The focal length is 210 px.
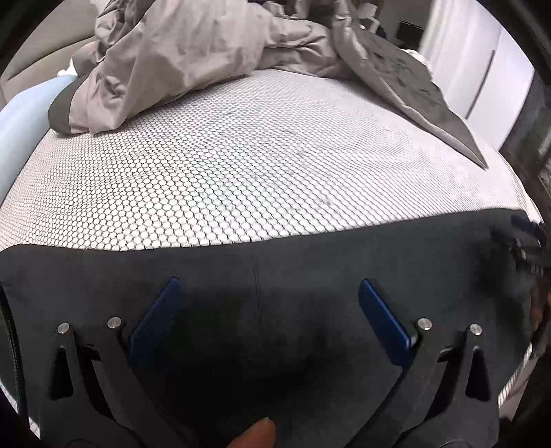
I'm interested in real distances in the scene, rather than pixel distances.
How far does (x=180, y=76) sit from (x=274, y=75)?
1.018 feet

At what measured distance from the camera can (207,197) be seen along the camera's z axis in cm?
22.0

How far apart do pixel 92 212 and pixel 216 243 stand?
167 millimetres

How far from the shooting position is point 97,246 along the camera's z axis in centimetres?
16.6

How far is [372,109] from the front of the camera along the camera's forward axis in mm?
433

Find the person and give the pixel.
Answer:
(258, 433)

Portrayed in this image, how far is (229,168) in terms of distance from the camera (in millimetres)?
249

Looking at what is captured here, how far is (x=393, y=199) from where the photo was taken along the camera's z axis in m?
0.249

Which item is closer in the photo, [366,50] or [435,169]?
[435,169]

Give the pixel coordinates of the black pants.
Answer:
(310,255)

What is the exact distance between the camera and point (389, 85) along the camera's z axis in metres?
0.402

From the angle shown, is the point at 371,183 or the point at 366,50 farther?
the point at 366,50

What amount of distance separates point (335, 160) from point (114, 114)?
0.370 meters

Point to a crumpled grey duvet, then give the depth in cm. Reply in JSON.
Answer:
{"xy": [165, 59], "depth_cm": 21.1}

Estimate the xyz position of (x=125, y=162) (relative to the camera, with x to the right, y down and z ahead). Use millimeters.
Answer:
(-204, -78, 239)

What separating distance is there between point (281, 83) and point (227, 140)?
280mm

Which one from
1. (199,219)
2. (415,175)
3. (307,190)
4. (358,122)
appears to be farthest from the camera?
(358,122)

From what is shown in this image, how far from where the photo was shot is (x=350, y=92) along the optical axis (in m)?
0.477

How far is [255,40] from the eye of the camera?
0.332 m

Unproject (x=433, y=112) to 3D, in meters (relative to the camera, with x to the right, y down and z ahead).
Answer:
(0.482, -0.310, 0.418)
